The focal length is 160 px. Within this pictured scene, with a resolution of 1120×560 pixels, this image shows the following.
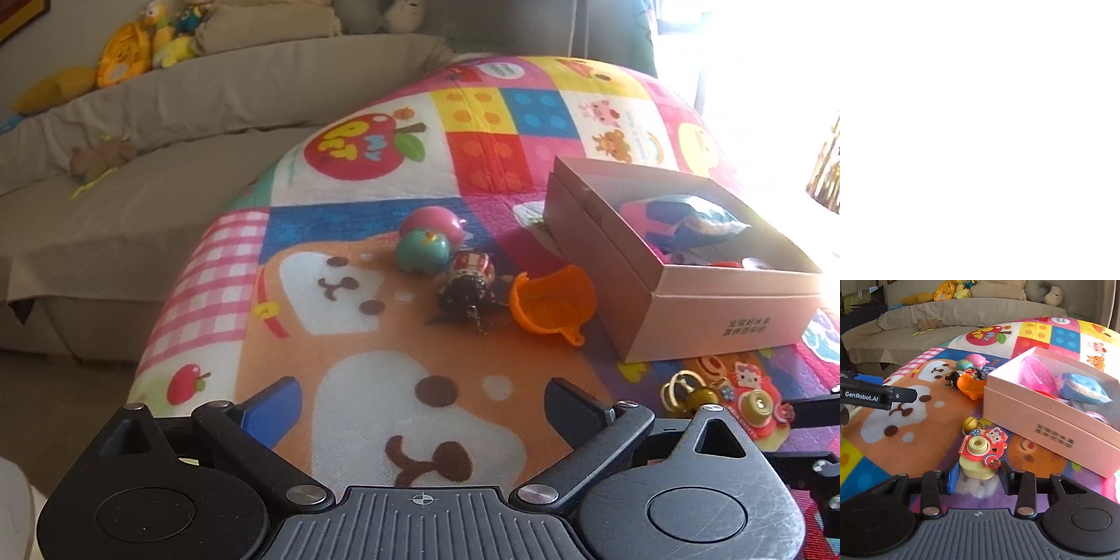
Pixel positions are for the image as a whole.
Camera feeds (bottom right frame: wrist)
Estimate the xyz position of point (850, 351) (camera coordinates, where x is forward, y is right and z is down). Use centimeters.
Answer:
(133.3, -155.4, -85.1)

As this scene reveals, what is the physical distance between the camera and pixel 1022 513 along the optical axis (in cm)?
5.5

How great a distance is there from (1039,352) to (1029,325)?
0.215m

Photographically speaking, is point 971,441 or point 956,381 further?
point 956,381

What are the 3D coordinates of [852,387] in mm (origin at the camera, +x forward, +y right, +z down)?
(113, -119, -32)

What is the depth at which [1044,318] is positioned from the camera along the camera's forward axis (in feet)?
1.524

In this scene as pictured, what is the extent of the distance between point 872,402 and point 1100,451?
0.810ft

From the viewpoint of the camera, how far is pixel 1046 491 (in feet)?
0.276

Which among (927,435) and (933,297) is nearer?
(927,435)

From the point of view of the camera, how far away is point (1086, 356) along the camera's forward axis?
1.227ft

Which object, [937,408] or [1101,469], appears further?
[937,408]

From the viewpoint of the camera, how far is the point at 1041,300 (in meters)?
0.888

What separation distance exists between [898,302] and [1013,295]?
1.614 m

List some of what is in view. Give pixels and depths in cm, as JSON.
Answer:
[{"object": "pink box", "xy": [1052, 414], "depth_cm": 15.7}]

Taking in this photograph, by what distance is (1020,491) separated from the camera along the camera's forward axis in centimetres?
7.2

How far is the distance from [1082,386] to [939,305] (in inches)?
60.86

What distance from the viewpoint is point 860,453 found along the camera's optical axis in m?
0.172

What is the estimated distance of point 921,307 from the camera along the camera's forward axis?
1301mm
